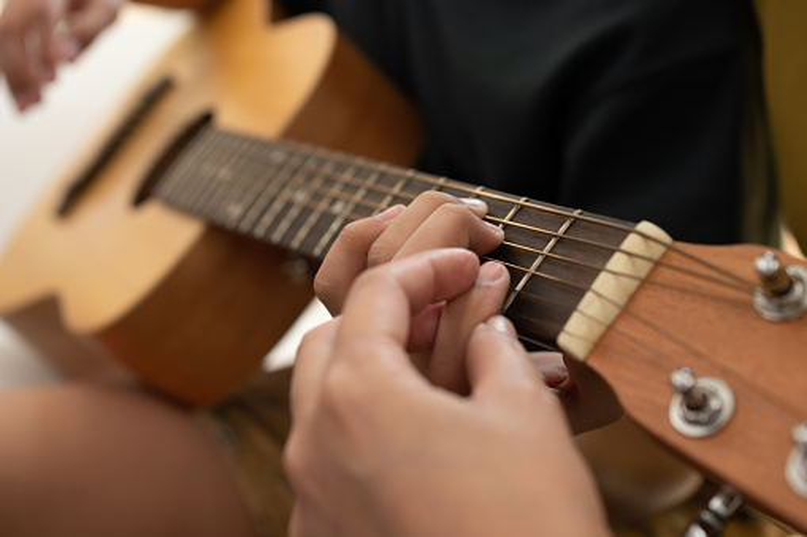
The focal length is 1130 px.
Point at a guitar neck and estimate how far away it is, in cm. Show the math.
Pixel: (368, 187)
Endpoints: (173, 163), (601, 268)
Span in the image = √((601 − 173)² + (268 − 163)²) = 441 px
Real span ≈ 18.3 cm
Depth = focal length × real span / span in the image = 1130 × 18.3 / 441 = 46.9 cm
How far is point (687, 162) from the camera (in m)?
0.461
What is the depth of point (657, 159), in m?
0.467
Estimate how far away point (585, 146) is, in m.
0.471
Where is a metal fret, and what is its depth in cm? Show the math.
Pixel: (538, 260)
Endpoints: (501, 309), (577, 209)
Span in the image = √((577 − 501)² + (309 − 209)²) = 126 px
Real span ≈ 4.0 cm
Depth = focal length × real span / span in the image = 1130 × 4.0 / 126 = 35.9 cm
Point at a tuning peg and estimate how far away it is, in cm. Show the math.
Pixel: (699, 404)
Endpoints: (673, 373), (720, 428)
Span in the image = √((720 − 673)² + (428 − 373)²) = 72 px
Real span ≈ 2.0 cm
Depth = focal length × real span / span in the image = 1130 × 2.0 / 72 = 31.4 cm
